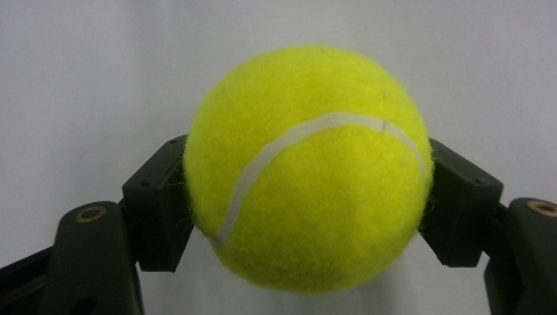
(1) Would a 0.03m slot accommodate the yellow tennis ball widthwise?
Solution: Nope
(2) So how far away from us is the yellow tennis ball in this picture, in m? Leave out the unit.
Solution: 0.06
